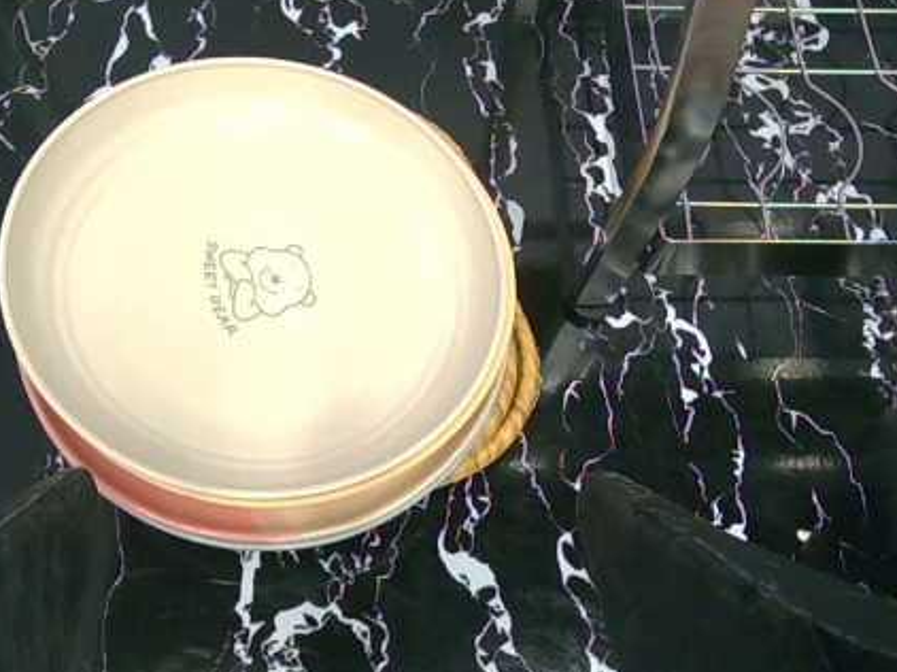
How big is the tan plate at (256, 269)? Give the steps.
Physical size ≈ 19.6 cm
Edge pixels: (1, 281), (513, 281)
Size in the image = 513 - 1 = 512 px
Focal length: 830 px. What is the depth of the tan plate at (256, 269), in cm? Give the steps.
Depth = focal length × physical size / size in the image = 830 × 19.6 / 512 = 31.8 cm
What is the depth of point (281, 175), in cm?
35.7
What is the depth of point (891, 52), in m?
0.486
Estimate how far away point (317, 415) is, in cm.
32.0
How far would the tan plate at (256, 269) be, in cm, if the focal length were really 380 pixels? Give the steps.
Depth = focal length × physical size / size in the image = 380 × 19.6 / 512 = 14.5 cm
